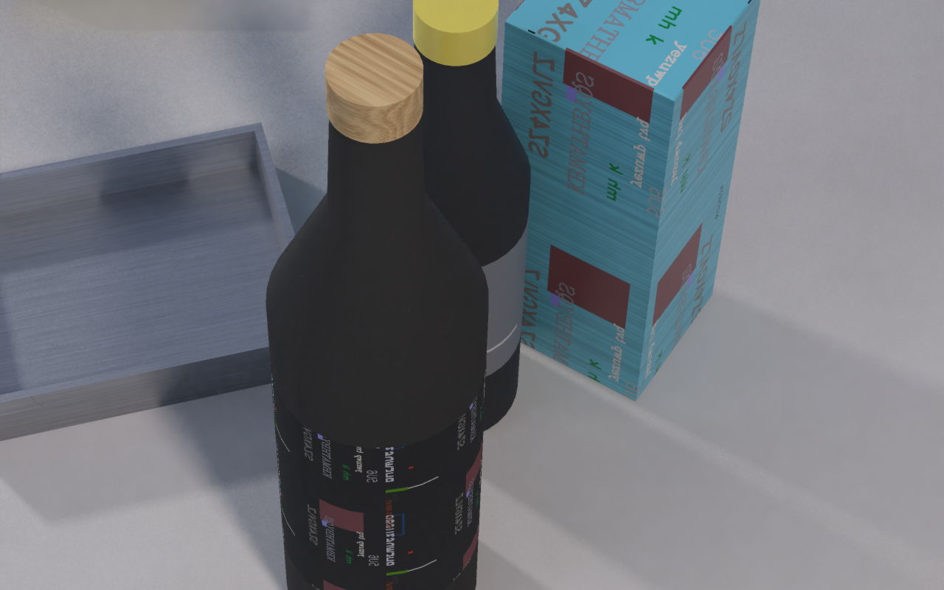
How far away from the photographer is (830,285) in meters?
1.093

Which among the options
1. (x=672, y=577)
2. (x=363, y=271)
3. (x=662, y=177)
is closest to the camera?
(x=363, y=271)

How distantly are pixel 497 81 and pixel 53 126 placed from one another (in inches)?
8.06

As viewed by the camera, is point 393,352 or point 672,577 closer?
point 393,352

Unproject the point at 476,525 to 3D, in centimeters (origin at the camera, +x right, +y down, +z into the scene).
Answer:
(0.2, 8.7, 94.9)

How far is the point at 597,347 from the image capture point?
40.96 inches

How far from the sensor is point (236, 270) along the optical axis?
42.82 inches

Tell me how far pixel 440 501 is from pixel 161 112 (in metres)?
0.320

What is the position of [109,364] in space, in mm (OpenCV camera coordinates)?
(-153, 29, 1056)

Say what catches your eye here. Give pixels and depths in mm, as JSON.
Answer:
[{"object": "box", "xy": [624, 171], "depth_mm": 946}]

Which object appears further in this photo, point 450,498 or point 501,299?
point 501,299

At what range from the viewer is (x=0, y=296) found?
1077 mm

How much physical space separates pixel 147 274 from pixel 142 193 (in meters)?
0.046

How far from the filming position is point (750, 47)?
3.147 feet

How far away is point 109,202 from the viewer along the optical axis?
43.66 inches

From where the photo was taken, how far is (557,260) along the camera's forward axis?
3.322 ft

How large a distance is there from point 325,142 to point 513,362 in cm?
16.9

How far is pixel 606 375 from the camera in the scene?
1.052 m
